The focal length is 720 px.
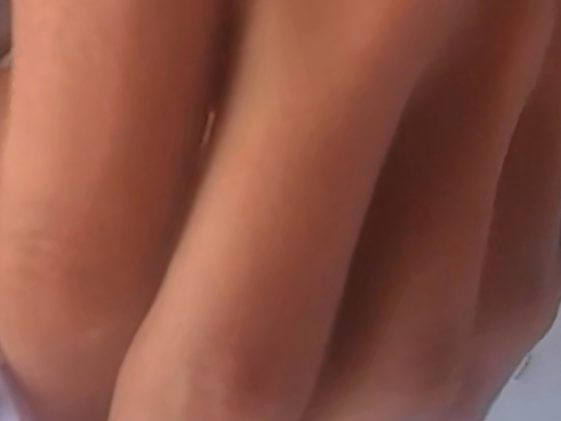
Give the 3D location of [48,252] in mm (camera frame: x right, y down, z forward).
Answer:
(-22, 4, 70)

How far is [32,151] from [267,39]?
2.4cm

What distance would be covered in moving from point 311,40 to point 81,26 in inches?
0.78

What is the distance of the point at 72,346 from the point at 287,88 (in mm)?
34

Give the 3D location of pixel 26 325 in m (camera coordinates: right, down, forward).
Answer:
(-0.025, 0.012, 0.074)

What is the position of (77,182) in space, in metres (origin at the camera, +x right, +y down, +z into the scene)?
(-0.018, -0.002, 0.068)

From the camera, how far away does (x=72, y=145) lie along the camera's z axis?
0.220ft

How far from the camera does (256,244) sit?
6.7 centimetres

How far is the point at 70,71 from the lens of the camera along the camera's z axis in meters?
0.066

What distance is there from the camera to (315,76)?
0.066m

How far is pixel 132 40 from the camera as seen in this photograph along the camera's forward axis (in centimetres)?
6.4

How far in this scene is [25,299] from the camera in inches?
2.84

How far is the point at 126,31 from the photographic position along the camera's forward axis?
0.210 feet

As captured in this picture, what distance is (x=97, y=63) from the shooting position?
0.213 ft

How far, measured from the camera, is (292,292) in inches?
2.70
